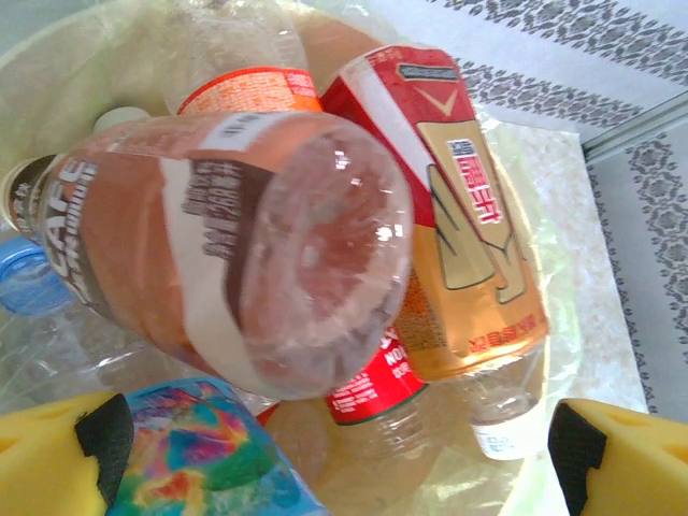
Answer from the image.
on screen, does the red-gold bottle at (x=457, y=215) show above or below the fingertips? above
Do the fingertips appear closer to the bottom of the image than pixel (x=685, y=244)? yes
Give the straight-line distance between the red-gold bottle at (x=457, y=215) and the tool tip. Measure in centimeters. 10.4
